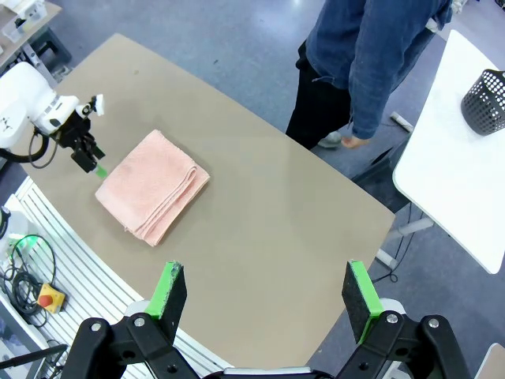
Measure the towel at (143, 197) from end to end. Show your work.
Physical size: about 23.9 cm
Endpoints: (121, 223), (183, 151)
Size in the image = sqrt((183 - 121)^2 + (223 - 151)^2) = 95 px
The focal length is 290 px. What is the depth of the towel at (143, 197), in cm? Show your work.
Distance = focal length * physical size / size in the image = 290 * 23.9 / 95 = 73.0 cm
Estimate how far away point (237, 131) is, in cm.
81.3
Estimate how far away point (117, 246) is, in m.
0.695
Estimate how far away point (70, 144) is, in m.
0.541
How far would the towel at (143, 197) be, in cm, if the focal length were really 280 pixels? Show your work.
Distance = focal length * physical size / size in the image = 280 * 23.9 / 95 = 70.4 cm
